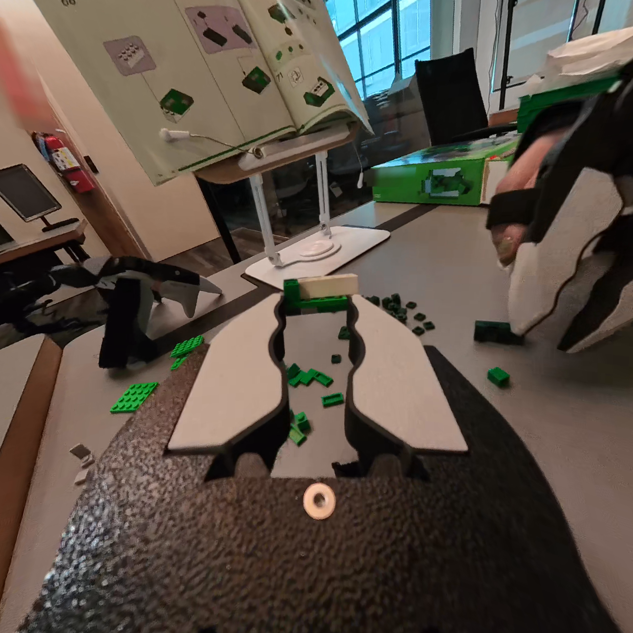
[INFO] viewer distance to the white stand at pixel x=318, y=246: 0.461 m
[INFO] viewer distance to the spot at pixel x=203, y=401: 0.073 m
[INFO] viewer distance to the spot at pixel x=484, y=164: 0.428 m
